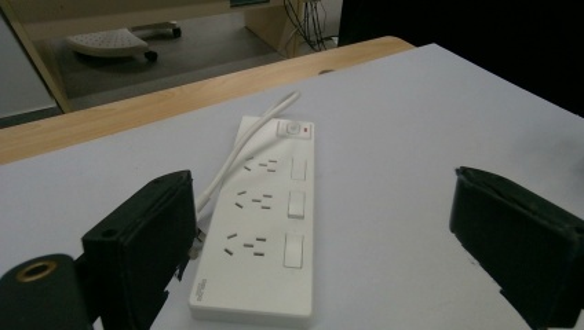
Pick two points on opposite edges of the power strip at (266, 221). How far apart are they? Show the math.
Actual size ~ 8.3 cm
Edges: (212, 217), (311, 225)
Size in pixels = sqrt((311 - 212)**2 + (225 - 217)**2) = 99 px
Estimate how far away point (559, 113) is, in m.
0.452
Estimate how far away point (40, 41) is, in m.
1.316
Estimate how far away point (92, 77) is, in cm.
156.3
